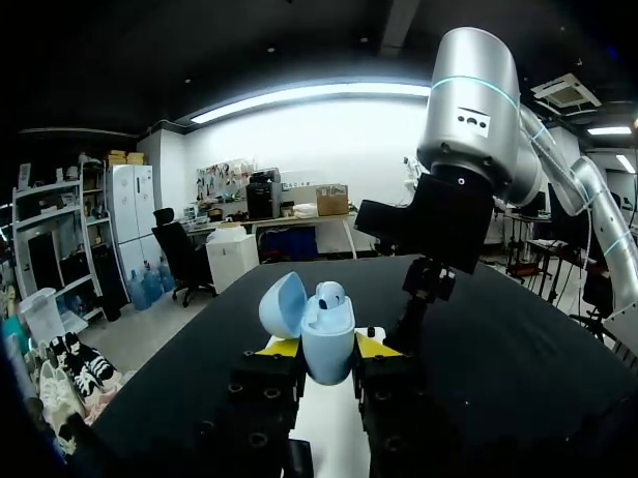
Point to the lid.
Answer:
(281, 305)

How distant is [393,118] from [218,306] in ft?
10.941

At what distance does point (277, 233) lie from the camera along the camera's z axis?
284.1 centimetres

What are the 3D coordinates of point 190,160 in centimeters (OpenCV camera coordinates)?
(-232.4, -142.9, 326.2)

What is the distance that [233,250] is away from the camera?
2.076 meters

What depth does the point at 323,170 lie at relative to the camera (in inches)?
118.88

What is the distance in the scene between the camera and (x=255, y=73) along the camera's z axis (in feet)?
7.888

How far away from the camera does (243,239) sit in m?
2.136

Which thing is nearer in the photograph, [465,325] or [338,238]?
[465,325]

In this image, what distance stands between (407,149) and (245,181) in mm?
2430

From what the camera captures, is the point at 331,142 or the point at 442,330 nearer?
the point at 442,330

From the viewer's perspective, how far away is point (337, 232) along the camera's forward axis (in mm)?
3111

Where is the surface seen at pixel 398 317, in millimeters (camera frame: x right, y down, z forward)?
(126, 125, 318)

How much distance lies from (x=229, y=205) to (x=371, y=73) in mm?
2826

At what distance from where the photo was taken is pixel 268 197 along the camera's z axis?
2655 mm

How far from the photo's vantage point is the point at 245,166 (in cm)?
308.2

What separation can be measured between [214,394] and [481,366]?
313 mm

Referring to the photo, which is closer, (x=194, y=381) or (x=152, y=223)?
(x=194, y=381)
